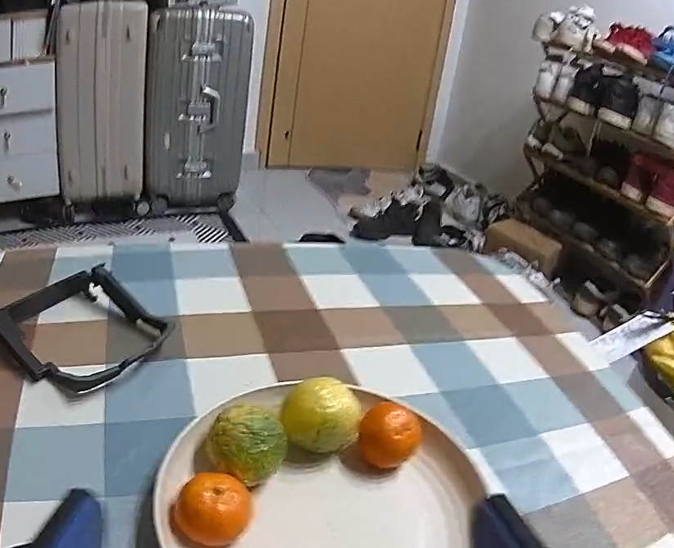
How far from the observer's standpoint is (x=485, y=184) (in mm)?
2770

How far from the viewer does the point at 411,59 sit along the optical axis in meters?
2.70

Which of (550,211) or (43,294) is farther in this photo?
(550,211)

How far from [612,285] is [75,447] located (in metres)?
1.95

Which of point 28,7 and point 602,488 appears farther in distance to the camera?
point 28,7

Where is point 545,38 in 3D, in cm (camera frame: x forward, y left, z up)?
(189.0, -90.9, 104.4)

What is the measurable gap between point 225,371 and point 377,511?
18.9 cm

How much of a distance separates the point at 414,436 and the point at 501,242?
1.75 m

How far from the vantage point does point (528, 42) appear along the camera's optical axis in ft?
7.72

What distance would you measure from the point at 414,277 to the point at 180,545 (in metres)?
0.48

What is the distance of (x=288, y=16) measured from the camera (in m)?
2.33

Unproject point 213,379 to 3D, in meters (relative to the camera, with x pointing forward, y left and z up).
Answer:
(0.424, 0.107, -0.091)

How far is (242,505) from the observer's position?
27.5cm

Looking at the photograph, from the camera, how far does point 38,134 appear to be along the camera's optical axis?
1.64 meters

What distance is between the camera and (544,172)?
7.240 feet

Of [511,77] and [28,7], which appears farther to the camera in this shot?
[511,77]

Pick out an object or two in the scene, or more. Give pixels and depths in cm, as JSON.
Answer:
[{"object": "green fruit", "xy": [246, 444], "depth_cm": 30.3}, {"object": "yellow fruit", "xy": [322, 413], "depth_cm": 33.8}]

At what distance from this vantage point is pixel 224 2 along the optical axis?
6.064ft
